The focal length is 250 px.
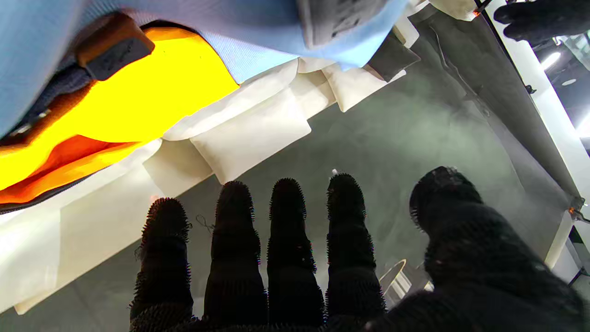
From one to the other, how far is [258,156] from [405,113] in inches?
20.82

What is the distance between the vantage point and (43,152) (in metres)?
0.21

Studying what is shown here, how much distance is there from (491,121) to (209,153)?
3.410 ft

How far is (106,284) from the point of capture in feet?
1.64

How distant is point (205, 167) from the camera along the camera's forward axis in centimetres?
63.0

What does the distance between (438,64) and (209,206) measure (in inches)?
38.29

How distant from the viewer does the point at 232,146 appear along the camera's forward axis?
659 millimetres

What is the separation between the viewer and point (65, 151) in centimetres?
23.2

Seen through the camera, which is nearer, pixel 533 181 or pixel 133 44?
pixel 133 44

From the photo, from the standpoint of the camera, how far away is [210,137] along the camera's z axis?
0.65 m

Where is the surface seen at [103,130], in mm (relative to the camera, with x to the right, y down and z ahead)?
(-163, -33, 218)

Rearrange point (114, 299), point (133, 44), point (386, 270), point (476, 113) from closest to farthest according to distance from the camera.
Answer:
point (133, 44), point (114, 299), point (386, 270), point (476, 113)

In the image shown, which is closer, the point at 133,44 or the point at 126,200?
the point at 133,44

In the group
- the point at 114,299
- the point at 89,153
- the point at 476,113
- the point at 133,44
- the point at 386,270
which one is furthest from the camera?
the point at 476,113

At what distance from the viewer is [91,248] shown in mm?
513

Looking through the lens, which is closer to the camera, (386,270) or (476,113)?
(386,270)

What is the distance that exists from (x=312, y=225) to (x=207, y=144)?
0.34m

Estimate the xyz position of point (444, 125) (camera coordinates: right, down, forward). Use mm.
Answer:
(546, -152, 884)

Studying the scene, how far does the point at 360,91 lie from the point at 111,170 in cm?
70.8

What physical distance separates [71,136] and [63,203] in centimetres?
40.6

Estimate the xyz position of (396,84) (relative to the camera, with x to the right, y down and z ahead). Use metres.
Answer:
(0.372, -0.292, 0.874)

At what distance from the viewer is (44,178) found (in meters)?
0.22

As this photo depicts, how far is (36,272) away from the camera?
0.47 m
